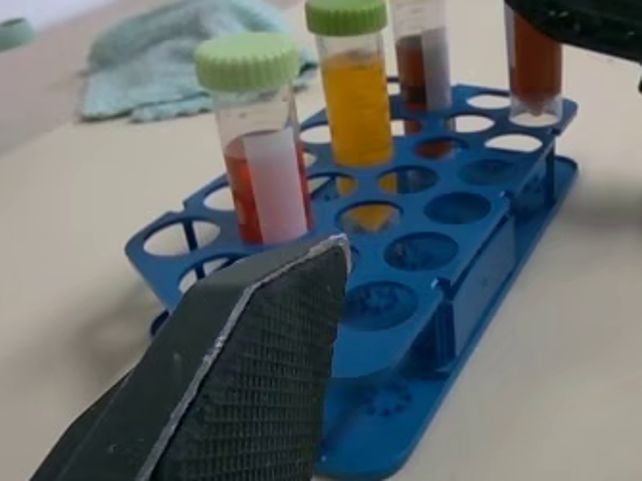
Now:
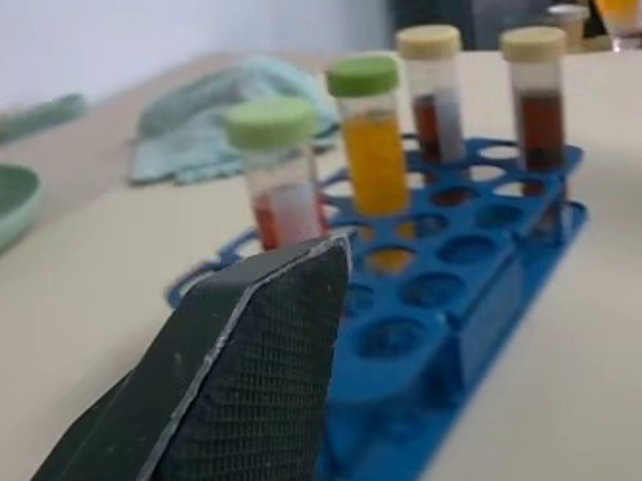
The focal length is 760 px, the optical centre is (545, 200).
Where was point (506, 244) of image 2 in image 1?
[501, 204]
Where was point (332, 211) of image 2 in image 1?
[309, 160]
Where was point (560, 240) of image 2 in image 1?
[552, 197]
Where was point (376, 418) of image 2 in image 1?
[359, 389]
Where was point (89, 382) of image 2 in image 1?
[38, 340]
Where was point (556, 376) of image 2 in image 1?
[551, 345]
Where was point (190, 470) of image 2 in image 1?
on the gripper
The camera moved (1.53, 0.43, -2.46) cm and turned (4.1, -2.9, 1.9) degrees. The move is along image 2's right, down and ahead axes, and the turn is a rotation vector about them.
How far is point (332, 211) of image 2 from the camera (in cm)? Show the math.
Same point in image 1: (309, 160)
Lens distortion: small
With the camera's turn undone = (309, 160) rotated by (-4.1, 2.9, -1.9) degrees = (350, 222)
Disparity in x = 350 - 332 = 18 px
Pixels from centre = 350 - 545 = -195 px
Depth = (focal length · move right - pixels from centre · move ahead) / disparity = (760 · 1.53 - (-195) · (-2.46)) / 18 = (1162.8 - 479.7) / 18 = 683.1 / 18 = 38.0 cm
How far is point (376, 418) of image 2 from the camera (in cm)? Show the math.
Same point in image 1: (359, 389)
Lens distortion: small
With the camera's turn undone = (359, 389) rotated by (-4.1, 2.9, -1.9) degrees = (403, 451)
Disparity in y = 451 - 418 = 33 px
Pixels from centre = 451 - 200 = 251 px
Depth = (focal length · move down - pixels from centre · move ahead) / disparity = (760 · 0.43 - 251 · (-2.46)) / 33 = (326.8 - (-617.46)) / 33 = 944.26 / 33 = 28.6 cm
